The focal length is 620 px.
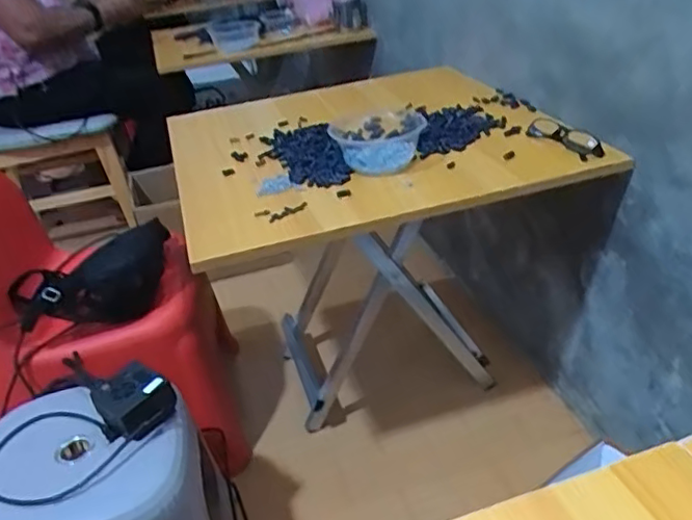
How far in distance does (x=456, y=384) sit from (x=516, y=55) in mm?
674

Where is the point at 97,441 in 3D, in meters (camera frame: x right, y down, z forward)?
(-0.311, 0.227, 0.774)

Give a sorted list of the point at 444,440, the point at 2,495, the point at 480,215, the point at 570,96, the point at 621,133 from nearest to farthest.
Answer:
the point at 2,495, the point at 621,133, the point at 570,96, the point at 444,440, the point at 480,215

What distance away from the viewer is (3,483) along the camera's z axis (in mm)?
741

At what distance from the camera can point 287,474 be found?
1.08 m

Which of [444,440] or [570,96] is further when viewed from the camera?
[444,440]

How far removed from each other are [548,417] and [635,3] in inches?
26.65

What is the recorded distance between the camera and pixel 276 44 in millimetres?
1772

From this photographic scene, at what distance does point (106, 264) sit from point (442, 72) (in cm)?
75.1

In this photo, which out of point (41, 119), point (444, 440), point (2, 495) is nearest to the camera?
point (2, 495)

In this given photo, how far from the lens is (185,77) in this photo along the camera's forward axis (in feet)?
6.70

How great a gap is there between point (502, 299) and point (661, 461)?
102.0cm

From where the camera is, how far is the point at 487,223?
1300 mm

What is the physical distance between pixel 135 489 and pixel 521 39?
105.9 cm

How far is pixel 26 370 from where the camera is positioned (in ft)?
3.01

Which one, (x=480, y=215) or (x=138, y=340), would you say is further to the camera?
(x=480, y=215)

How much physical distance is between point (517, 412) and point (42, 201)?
142.2cm

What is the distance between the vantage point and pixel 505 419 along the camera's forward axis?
1.12m

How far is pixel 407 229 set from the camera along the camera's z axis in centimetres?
99.1

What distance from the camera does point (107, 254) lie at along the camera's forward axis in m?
0.99

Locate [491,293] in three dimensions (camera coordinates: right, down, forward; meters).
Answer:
(0.343, 0.079, 1.453)

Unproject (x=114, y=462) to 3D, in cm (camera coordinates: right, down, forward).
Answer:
(-27.3, 23.8, 73.0)

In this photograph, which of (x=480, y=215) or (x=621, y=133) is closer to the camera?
(x=621, y=133)
